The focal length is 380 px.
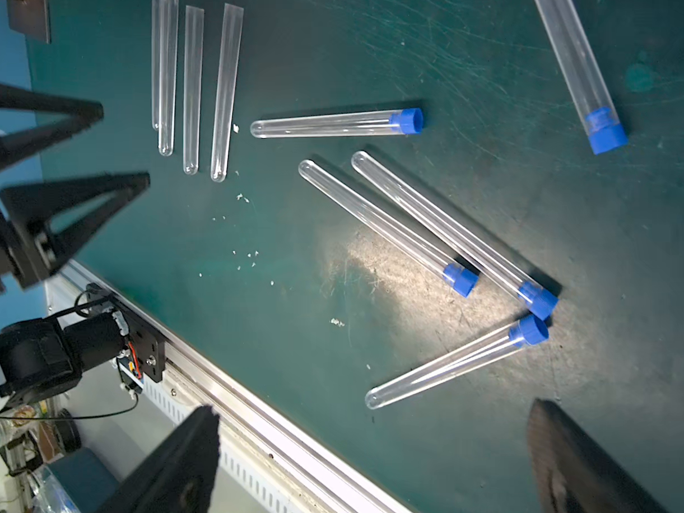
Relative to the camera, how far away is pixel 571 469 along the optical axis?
0.279 ft

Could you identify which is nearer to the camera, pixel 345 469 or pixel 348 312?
pixel 348 312

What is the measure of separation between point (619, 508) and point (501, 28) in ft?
0.701

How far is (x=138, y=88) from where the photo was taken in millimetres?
428

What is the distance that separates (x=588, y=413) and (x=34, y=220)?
0.338 meters

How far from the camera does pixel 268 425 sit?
1.399 ft

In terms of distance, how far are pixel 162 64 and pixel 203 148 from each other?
0.321ft

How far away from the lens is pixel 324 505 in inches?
15.62

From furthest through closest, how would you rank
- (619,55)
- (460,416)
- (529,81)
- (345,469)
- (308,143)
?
(345,469), (308,143), (460,416), (529,81), (619,55)

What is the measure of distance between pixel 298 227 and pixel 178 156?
17.8 cm

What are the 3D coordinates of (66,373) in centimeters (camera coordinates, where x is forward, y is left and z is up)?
(51.0, 34.1, -13.3)

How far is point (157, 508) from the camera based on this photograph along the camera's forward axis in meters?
0.081

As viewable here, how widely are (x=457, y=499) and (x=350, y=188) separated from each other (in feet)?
0.777

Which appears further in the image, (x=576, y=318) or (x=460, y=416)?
(x=460, y=416)

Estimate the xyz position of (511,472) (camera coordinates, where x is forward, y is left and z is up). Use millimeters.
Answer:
(269, -118, -137)

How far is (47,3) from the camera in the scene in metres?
0.509

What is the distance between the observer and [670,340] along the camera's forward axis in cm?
19.3

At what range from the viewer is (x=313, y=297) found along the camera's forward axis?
34.3cm

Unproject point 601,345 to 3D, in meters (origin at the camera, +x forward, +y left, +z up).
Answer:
(0.214, -0.150, -0.047)

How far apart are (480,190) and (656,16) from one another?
0.378 ft

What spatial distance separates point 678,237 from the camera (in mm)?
179

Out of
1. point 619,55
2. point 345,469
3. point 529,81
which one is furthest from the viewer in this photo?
point 345,469

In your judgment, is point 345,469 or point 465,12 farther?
point 345,469
